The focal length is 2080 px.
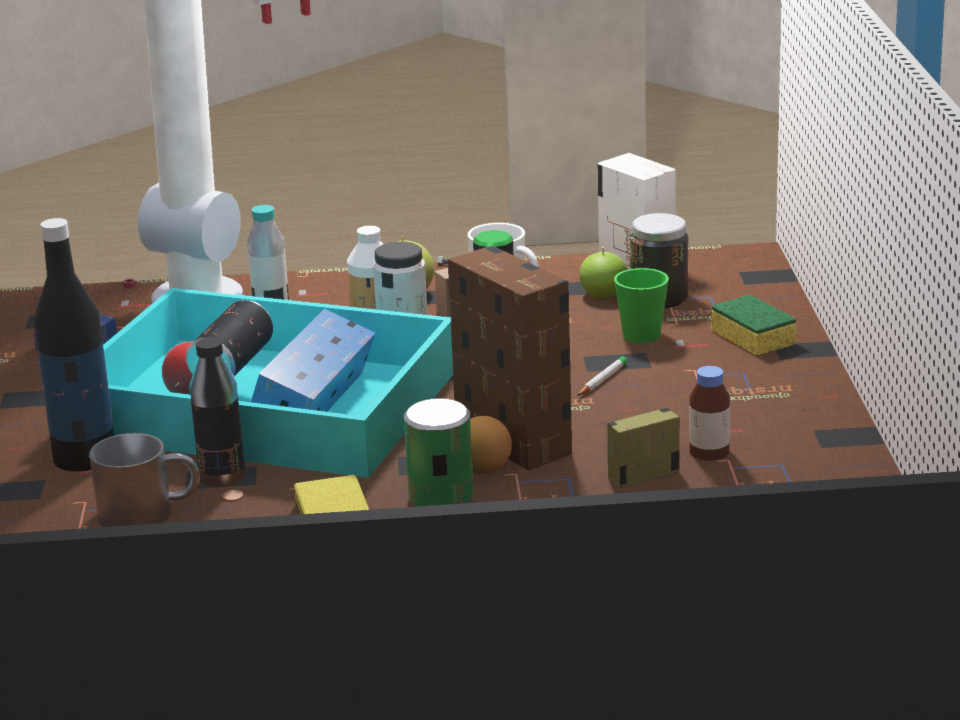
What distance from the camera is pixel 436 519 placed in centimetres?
195.6

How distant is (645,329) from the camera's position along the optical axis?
273.0 cm

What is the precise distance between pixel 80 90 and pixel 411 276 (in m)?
3.336

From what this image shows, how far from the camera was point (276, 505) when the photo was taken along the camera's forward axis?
2377 mm

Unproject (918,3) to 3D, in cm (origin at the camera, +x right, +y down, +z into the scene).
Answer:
(93.3, -75.9, 443.3)

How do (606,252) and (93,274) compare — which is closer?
(606,252)

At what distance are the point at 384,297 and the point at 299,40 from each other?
375.8cm

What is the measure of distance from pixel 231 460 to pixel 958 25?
349.1 cm

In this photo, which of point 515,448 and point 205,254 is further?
point 205,254

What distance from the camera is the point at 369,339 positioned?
2631 mm

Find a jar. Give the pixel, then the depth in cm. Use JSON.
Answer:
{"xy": [400, 278], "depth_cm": 270.3}

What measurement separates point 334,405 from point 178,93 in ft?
1.550

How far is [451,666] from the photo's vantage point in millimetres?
2026

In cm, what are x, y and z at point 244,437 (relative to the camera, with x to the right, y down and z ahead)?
(-27.9, 9.2, 246.4)

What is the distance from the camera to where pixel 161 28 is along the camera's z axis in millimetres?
2687

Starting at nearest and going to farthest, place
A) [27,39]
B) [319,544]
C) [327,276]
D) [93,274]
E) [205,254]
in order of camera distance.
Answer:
1. [319,544]
2. [205,254]
3. [327,276]
4. [93,274]
5. [27,39]

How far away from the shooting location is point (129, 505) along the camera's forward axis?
2.318 m

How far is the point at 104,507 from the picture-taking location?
2.329m

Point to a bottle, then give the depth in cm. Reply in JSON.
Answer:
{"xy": [267, 256], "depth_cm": 282.1}
